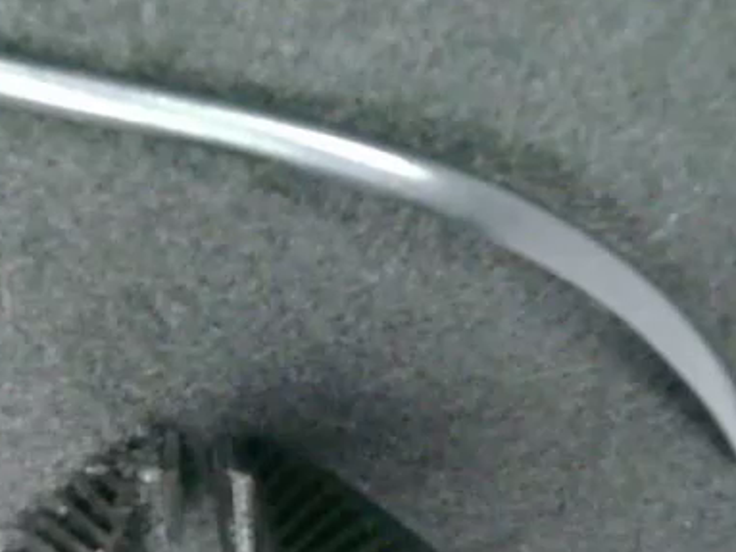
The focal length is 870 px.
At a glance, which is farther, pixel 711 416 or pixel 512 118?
pixel 711 416

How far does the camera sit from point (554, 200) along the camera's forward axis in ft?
0.395

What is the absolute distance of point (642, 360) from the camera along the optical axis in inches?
5.24

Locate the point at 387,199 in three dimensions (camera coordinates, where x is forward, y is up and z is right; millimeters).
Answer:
(119, 10, 3)

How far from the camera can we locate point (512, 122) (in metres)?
0.115

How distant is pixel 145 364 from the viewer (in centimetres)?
12.9

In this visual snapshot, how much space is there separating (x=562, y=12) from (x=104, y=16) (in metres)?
0.055

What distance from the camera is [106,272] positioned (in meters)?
0.122

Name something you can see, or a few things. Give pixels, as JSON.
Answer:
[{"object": "dark cord", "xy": [298, 154]}]

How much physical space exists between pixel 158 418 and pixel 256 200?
0.040 m

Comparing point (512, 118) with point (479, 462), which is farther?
point (479, 462)

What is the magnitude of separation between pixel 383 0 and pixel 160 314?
53 millimetres

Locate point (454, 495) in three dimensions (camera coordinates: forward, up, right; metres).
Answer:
(0.144, -0.036, 0.014)

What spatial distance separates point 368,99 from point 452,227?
0.022 metres

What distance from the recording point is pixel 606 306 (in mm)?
128

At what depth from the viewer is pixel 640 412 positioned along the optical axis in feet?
0.452

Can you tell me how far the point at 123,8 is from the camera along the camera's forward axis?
10.5 centimetres
